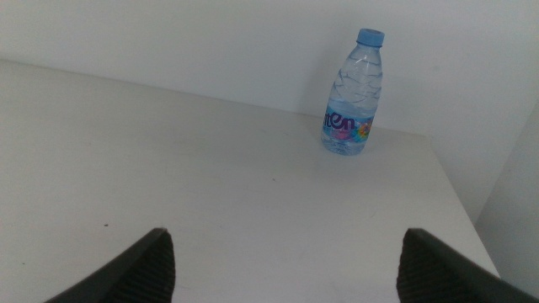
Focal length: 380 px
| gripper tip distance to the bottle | 40.8 cm. |
